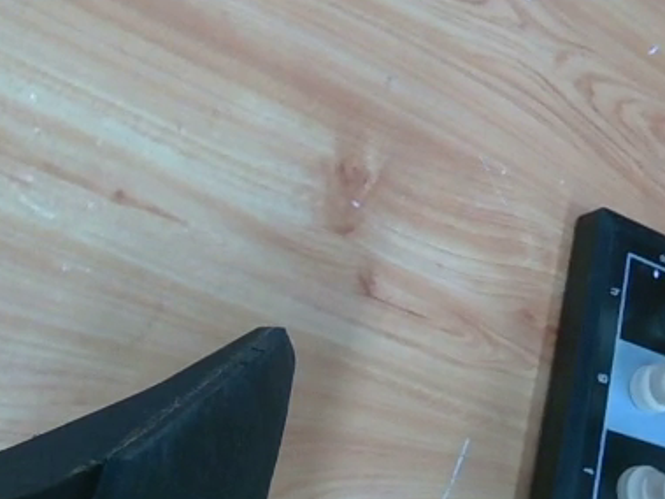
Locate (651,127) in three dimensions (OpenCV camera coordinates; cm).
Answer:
(13.3, -5.1, 30.0)

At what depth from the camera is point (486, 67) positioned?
0.280 m

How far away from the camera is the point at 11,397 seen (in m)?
0.209

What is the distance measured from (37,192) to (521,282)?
0.500ft

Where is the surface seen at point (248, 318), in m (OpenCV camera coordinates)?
(-0.023, 0.020, 0.231)

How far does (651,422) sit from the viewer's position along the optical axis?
244 mm

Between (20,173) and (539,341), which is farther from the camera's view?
(539,341)

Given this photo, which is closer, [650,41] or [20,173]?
[20,173]

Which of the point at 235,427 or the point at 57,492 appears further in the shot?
the point at 235,427

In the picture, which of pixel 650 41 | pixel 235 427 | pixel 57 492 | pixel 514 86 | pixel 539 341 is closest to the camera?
pixel 57 492

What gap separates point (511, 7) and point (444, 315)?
0.419 ft

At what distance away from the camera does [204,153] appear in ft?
0.787

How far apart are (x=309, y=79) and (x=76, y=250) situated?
0.090 m

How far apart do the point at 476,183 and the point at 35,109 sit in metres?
0.137

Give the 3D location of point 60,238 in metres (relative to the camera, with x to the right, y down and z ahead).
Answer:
(-0.071, -0.003, 0.222)

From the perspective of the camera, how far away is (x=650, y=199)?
0.290 meters

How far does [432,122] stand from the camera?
0.875 feet

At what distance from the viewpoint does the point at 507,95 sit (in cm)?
28.0

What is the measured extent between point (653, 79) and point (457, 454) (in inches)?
7.15

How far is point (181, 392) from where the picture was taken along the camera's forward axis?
113 millimetres

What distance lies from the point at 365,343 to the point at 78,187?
9.3cm

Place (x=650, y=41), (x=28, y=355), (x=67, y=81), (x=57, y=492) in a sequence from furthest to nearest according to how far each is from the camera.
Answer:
1. (x=650, y=41)
2. (x=67, y=81)
3. (x=28, y=355)
4. (x=57, y=492)

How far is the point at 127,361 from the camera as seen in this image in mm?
219
